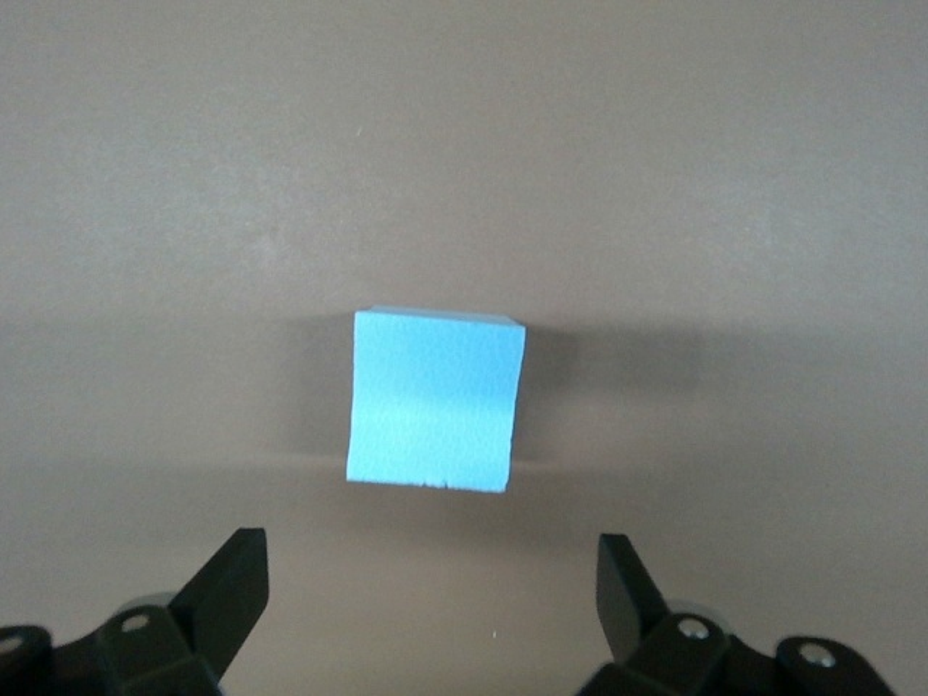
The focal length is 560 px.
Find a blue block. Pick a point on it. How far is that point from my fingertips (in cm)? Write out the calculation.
Where the fingertips would meet: at (433, 566), depth ≈ 16.4 cm
Blue block: at (437, 373), depth ≈ 19.5 cm
Ahead = object depth − fingertip depth = 19.5 − 16.4 = 3.1 cm
Right of the fingertips ≈ -0.1 cm
Down from the fingertips ≈ -5.6 cm
Total distance = √(ahead² + right² + down²) = √(3.1² + (-0.1)² + (-5.6)²) = 6.4 cm
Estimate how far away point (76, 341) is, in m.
0.25
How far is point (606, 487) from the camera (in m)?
0.27
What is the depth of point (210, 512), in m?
0.26
